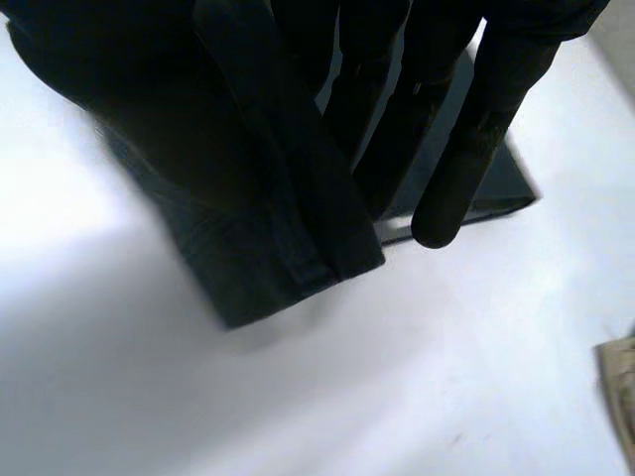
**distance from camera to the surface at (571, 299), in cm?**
33.3 centimetres

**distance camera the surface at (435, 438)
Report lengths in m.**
0.227 metres

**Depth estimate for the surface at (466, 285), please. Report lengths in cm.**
28.4 centimetres

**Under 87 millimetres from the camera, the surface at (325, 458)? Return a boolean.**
false

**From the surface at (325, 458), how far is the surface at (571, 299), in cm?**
26.2 centimetres

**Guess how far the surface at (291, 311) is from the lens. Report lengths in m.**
0.216 metres

